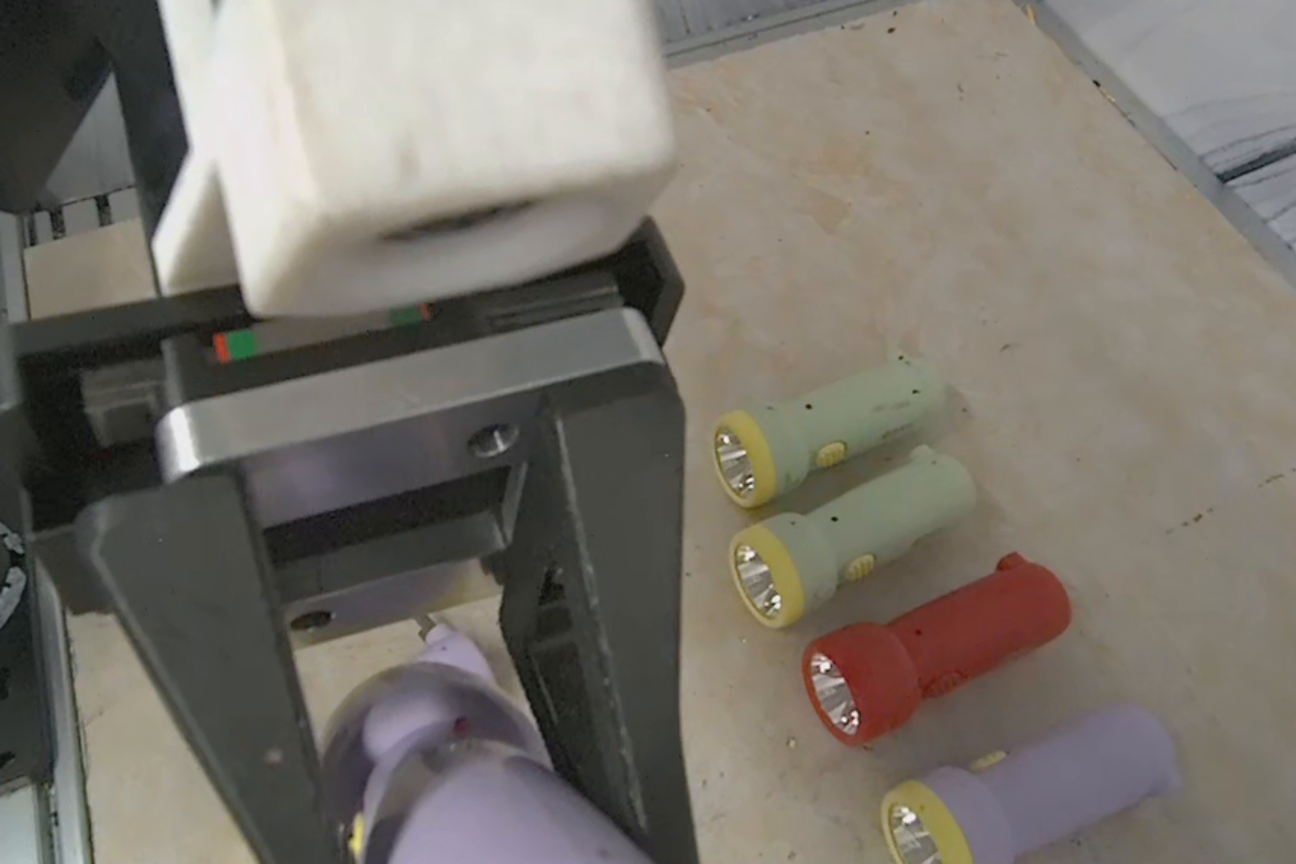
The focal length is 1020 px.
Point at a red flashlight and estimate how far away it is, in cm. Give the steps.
Location: (896, 663)
Opposite edges: (816, 706), (1058, 579)
Size in the image = √((1058 − 816)² + (706 − 579)²) = 273 px
True size ≈ 12.4 cm
Depth = focal length × true size / size in the image = 1020 × 12.4 / 273 = 46.3 cm
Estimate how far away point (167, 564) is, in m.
0.12
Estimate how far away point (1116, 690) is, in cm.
46.3
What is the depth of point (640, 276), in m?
0.16
